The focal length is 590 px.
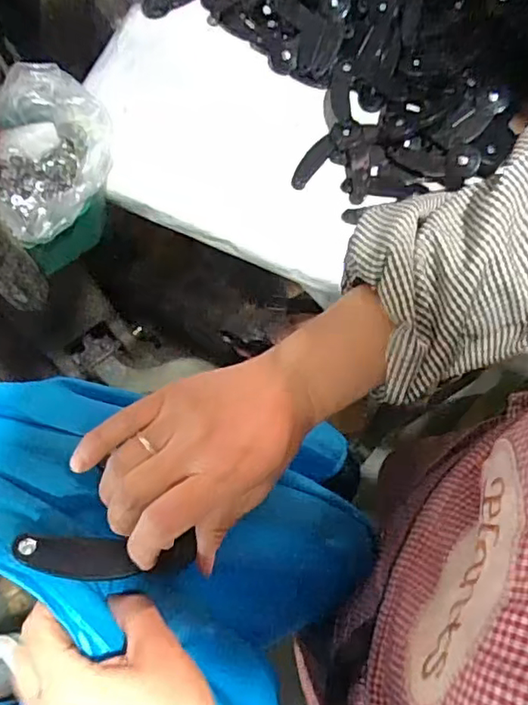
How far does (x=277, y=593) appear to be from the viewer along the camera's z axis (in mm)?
396

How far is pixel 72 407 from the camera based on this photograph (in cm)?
34.4

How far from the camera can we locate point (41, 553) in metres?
0.300

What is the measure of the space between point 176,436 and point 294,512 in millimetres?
135

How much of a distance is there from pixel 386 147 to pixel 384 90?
66mm

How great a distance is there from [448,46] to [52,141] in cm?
42.3

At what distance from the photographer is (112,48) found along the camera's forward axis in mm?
691

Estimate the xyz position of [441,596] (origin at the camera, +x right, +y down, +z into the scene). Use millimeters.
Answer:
(94, 131, 302)

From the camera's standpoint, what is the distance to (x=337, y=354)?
0.330 m

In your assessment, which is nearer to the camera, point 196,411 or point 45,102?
point 196,411

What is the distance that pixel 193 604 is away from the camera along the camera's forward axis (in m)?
0.339

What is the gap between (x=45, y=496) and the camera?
0.319 meters

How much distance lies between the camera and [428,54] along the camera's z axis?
0.651 m

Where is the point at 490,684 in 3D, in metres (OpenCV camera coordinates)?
(0.083, 0.123, 0.207)

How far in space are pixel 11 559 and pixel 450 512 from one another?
0.253m

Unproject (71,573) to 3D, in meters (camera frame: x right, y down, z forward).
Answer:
(-0.099, 0.116, 0.299)

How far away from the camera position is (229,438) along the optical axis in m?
0.294

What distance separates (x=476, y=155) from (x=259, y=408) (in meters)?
0.421

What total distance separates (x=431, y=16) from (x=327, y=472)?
0.490 meters
